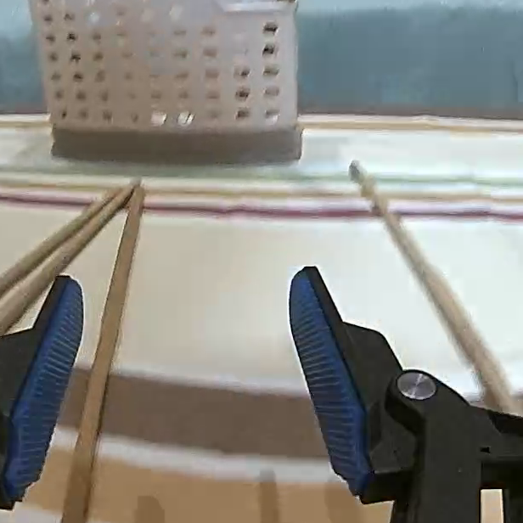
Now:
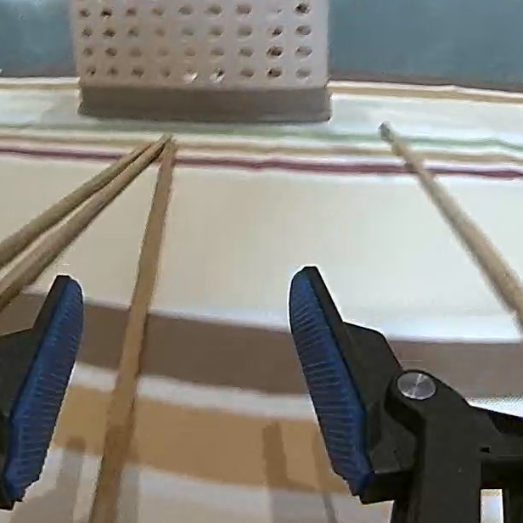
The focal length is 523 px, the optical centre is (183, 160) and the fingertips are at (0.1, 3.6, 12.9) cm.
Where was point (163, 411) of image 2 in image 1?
[125, 471]
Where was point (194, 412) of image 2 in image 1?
[155, 472]
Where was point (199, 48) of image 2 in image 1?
[166, 91]
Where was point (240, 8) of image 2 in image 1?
[207, 51]
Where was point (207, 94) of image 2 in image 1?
[176, 136]
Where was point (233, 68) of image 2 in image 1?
[202, 110]
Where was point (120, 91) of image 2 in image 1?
[90, 134]
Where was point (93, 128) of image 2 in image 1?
[64, 172]
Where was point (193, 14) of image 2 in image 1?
[160, 57]
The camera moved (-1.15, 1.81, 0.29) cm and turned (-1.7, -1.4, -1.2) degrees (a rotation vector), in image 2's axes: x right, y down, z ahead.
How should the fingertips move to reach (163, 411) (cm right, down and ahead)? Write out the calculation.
In image 1: (125, 471)
Lens distortion: too large to triangulate
Depth ≈ 14.5 cm
Right of the camera ≈ -0.6 cm
Down from the camera ≈ 7.6 cm
From the fingertips = (right, down, depth) − fingertips = (-0.6, 7.6, 14.5) − (0.1, 3.6, 12.9) = (-0.7, 4.0, 1.6) cm
If I closed now, would that point be between the fingertips? no
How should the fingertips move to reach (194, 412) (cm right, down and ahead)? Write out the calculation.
In image 1: (155, 472)
Lens distortion: too large to triangulate
Depth ≈ 14.4 cm
Right of the camera ≈ 0.3 cm
Down from the camera ≈ 7.6 cm
From the fingertips = (right, down, depth) − fingertips = (0.3, 7.6, 14.4) − (0.1, 3.6, 12.9) = (0.2, 4.0, 1.5) cm
If I closed now, would that point be between the fingertips? no
